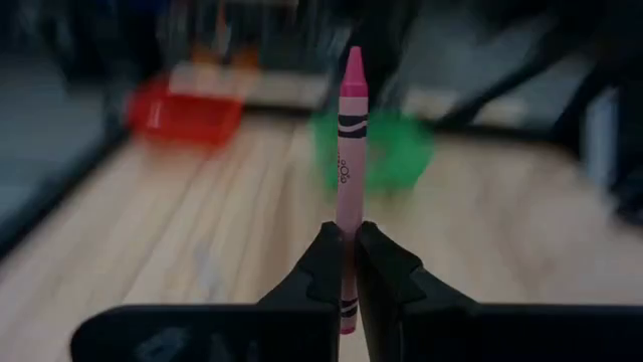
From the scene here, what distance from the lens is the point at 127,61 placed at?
2318 millimetres

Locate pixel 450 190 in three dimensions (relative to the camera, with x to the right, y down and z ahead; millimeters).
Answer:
(180, 10, 462)

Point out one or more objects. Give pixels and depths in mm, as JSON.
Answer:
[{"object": "pink crayon", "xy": [348, 151], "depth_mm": 95}]

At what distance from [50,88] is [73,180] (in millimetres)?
2829

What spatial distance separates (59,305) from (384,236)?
1.067ft

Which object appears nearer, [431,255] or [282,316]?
[282,316]

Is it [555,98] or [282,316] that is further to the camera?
[555,98]

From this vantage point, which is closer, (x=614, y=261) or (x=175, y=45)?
(x=614, y=261)

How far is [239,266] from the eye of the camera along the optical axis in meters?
0.330

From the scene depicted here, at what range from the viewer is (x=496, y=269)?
0.353 m

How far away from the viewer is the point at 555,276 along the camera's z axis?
353 millimetres

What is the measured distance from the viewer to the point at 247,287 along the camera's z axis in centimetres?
31.3

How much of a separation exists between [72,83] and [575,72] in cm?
303.5

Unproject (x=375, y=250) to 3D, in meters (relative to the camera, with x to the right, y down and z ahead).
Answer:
(0.013, 0.017, 0.083)

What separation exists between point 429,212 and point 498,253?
92 mm

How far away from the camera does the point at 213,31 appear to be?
7.201 feet

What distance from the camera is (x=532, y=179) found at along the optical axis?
50.1 cm

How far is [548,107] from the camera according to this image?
23.56 inches
